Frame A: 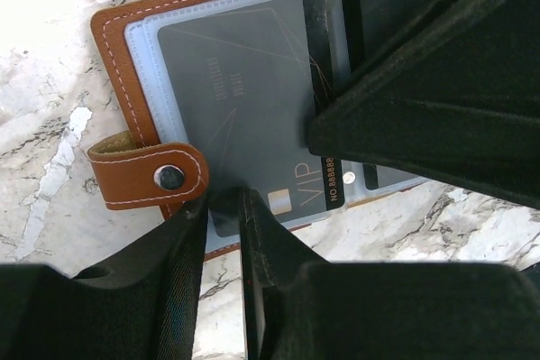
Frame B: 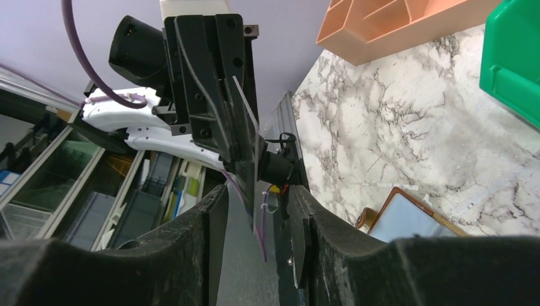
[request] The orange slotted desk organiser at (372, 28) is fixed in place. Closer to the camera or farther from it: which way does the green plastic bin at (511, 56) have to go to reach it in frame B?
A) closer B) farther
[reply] B
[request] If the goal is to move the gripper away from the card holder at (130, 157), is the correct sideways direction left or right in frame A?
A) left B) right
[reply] B
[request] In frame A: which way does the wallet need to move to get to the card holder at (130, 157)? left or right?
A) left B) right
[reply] A
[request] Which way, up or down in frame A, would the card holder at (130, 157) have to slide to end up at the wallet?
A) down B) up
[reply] B
